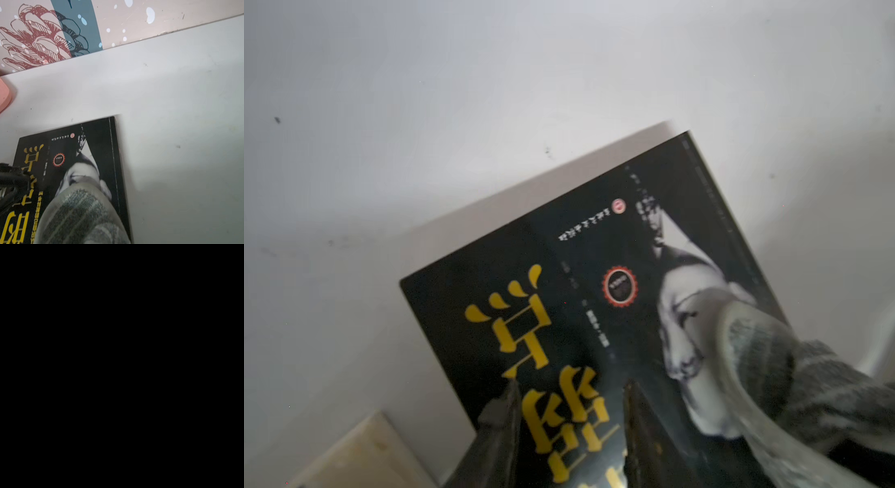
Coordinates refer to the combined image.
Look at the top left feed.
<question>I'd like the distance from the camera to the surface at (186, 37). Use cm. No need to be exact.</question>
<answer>26</answer>
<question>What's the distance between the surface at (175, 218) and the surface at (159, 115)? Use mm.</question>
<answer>98</answer>
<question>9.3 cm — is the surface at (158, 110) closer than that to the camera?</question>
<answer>Nope.</answer>
